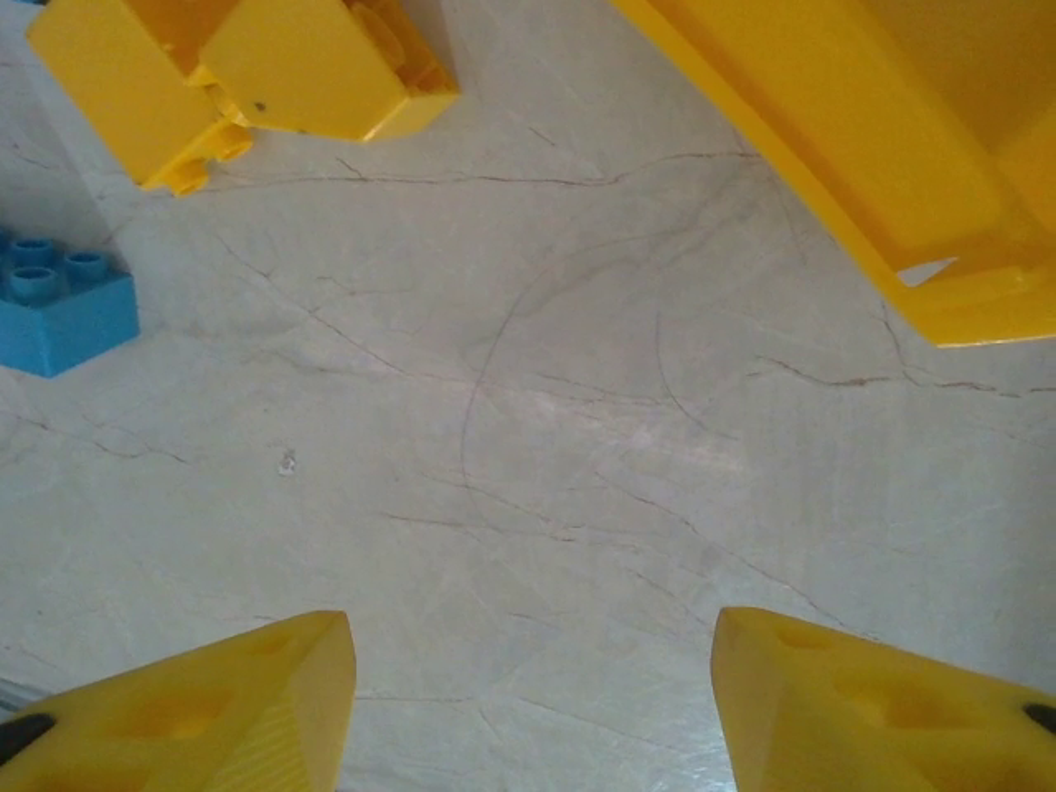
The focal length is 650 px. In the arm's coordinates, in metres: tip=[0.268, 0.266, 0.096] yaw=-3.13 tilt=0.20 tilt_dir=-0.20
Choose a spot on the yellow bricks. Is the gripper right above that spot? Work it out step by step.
Yellow bricks: pixel (249, 68)
Spot straight below the gripper: (591, 405)
Error right in the picture ≈ -0.060 m
Error up in the picture ≈ 0.078 m
Picture right, in the arm's axes = (cos(yaw), sin(yaw)) = (cos(-3.13), sin(-3.13)) = (-1.000, -0.012)
Picture up, in the arm's axes = (-sin(yaw), cos(yaw)) = (0.012, -1.000)
Move = error right × picture right + error up × picture up = -0.060 × (-1.000, -0.012) + 0.078 × (0.012, -1.000) = (0.061, -0.077) m
New position = tip + move = (0.268, 0.266) + (0.061, -0.077) = (0.329, 0.189) m
Length of the move = √(0.061² + (-0.077)²) = 0.098 m
Lined up (within 0.02 m)? 0.098 ≥ 0.02, so no
